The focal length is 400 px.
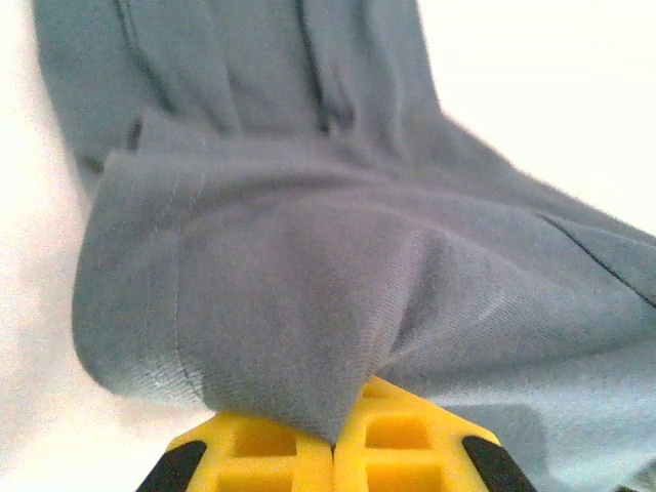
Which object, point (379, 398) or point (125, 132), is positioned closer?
point (379, 398)

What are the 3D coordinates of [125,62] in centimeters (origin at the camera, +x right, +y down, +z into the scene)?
(-10.0, -9.1, 19.7)

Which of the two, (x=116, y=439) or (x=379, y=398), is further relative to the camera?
(x=116, y=439)

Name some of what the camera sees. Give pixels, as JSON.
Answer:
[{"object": "t-shirt", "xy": [309, 309]}]

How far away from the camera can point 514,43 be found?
37.6 centimetres

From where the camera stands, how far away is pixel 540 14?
1.322ft

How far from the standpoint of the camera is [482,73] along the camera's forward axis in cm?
34.8

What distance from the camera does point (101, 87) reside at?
0.19m

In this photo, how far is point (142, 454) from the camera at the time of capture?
0.638ft

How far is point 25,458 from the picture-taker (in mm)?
171

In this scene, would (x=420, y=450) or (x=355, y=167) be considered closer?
(x=420, y=450)

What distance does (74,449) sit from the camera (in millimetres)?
180

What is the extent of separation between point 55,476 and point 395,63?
302 millimetres

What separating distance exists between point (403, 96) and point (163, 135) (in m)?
0.17

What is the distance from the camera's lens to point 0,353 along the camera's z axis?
168 mm

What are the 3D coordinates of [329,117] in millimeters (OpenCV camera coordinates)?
(1, -81, 254)

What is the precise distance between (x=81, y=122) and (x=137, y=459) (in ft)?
0.53

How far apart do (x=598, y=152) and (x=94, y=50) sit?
0.49 meters
